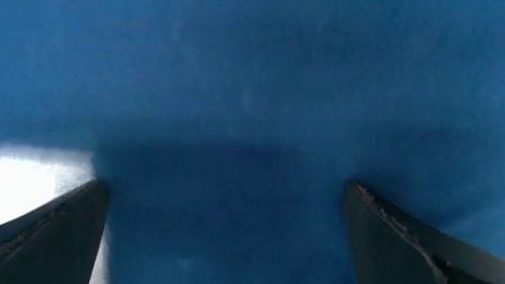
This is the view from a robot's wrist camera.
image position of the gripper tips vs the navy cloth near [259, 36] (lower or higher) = Lower.
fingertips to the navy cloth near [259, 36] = 5 centimeters.
